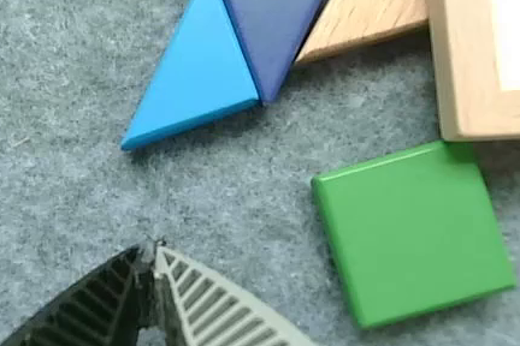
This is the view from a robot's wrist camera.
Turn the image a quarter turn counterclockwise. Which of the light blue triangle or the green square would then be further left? the light blue triangle
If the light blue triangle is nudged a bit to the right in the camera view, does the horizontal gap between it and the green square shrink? yes
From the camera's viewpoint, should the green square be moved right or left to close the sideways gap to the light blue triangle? left
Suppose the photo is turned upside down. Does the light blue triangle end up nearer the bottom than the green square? yes
